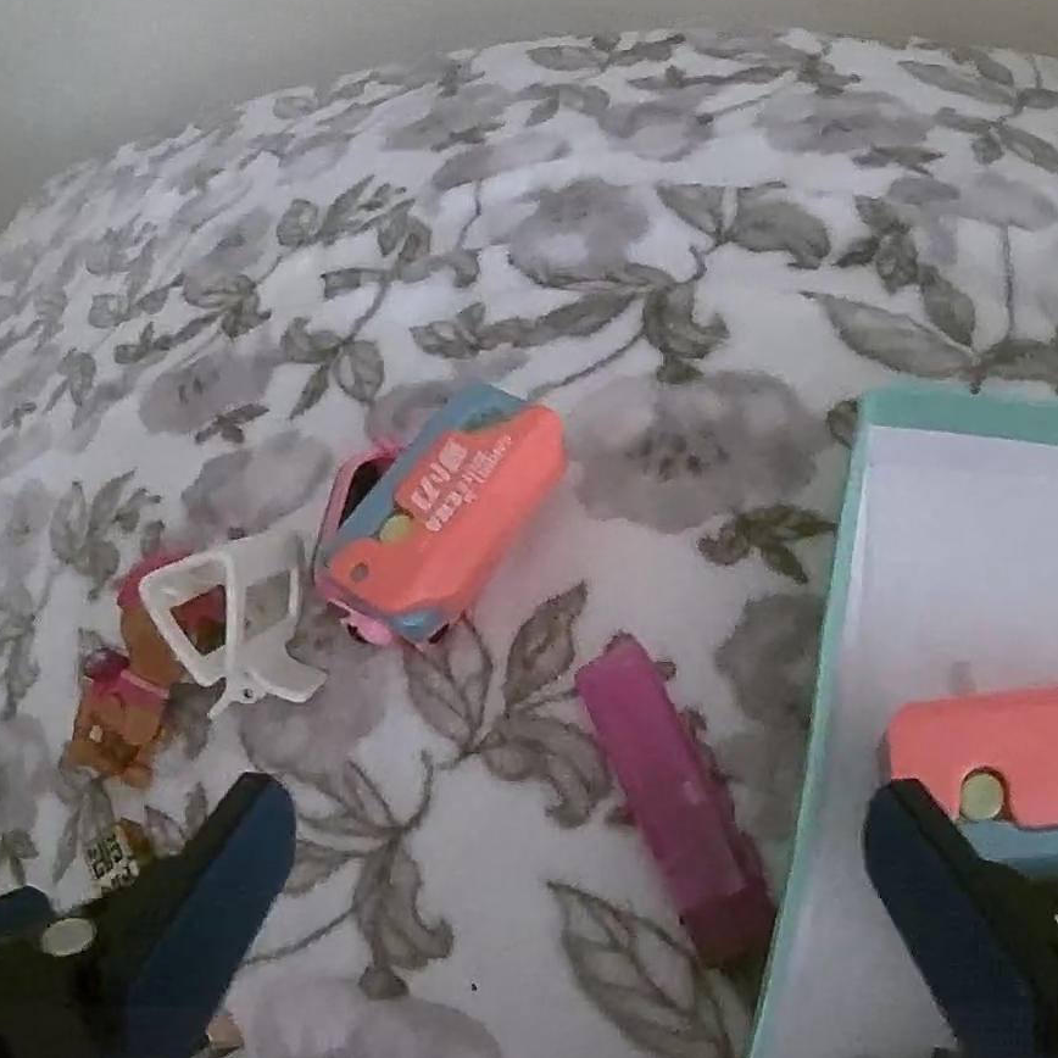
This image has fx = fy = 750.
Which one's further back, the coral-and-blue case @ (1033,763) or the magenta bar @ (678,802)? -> The magenta bar
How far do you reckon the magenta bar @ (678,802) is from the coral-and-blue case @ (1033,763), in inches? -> 3.3 in
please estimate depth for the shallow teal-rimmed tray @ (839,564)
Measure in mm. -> 158 mm
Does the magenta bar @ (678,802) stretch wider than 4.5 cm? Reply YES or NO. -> NO
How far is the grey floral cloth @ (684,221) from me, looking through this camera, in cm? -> 25.6 cm
